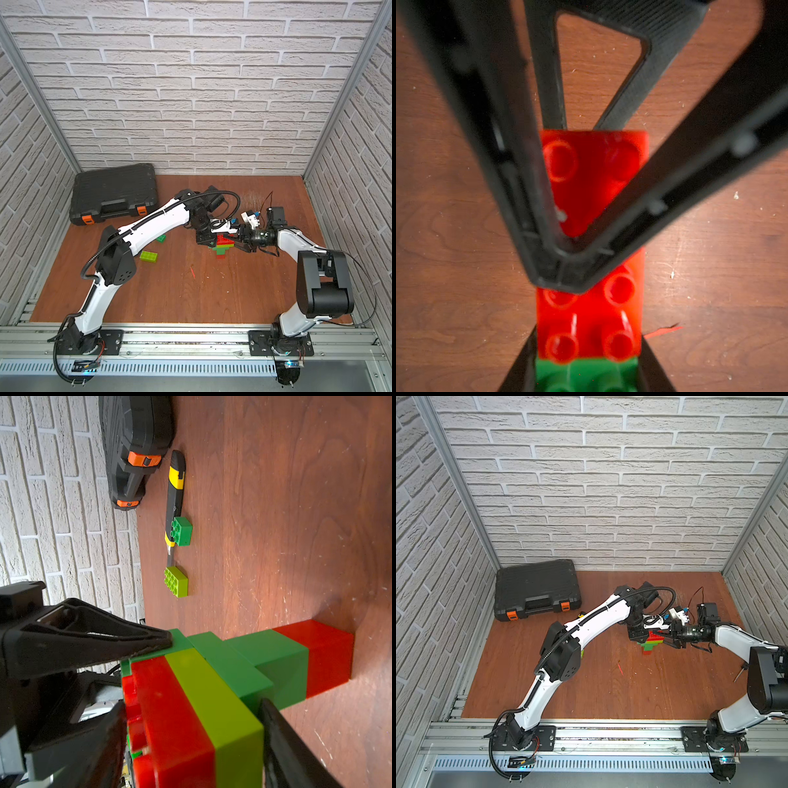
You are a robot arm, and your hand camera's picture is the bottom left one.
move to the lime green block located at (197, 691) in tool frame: 1 millimeter to the right / 10 millimeters up / 2 millimeters forward
